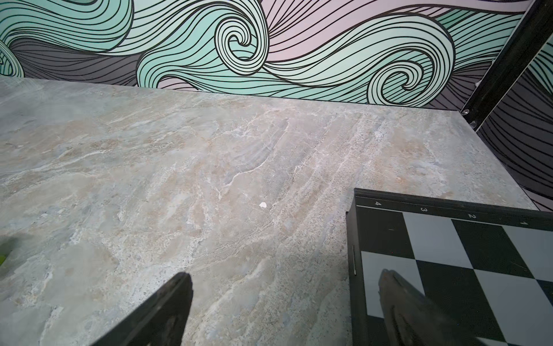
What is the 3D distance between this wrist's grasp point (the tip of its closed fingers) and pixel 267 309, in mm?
82

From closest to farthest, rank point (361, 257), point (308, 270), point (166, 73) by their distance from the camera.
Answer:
1. point (361, 257)
2. point (308, 270)
3. point (166, 73)

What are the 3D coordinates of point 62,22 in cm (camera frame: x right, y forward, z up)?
(-46.5, 41.0, 29.1)

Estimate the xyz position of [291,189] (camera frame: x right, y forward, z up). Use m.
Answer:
(0.011, 0.233, -0.021)

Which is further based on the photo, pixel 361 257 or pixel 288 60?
pixel 288 60

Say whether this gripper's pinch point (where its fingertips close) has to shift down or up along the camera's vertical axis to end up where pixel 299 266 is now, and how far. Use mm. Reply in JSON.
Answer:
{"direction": "down", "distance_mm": 30}

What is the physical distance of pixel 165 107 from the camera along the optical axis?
0.358 metres

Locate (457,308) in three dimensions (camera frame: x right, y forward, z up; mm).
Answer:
(111, 123, -82)

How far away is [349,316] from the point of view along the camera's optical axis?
152 mm

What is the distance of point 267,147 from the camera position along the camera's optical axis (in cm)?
28.4

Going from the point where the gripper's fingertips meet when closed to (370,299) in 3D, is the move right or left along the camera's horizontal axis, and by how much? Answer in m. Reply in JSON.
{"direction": "right", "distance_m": 0.057}

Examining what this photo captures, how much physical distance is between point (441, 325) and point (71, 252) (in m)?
0.286

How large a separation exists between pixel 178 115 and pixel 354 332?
366mm

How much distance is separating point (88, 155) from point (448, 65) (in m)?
0.621

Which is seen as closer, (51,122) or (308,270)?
(308,270)

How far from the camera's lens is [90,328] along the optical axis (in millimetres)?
149

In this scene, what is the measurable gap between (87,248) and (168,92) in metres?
0.303

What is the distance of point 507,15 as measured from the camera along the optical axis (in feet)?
1.021

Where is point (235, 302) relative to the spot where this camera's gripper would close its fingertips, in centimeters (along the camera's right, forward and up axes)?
(-3.9, 6.4, -5.0)

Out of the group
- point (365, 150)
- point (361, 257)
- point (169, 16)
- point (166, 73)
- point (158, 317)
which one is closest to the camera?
point (158, 317)

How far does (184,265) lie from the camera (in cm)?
17.9

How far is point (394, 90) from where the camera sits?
1.344ft

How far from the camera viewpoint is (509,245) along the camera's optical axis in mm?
148

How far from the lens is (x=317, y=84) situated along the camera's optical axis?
0.423 metres

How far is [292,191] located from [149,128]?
0.261 meters

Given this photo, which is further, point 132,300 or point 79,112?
point 79,112

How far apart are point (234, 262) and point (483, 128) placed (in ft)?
1.662
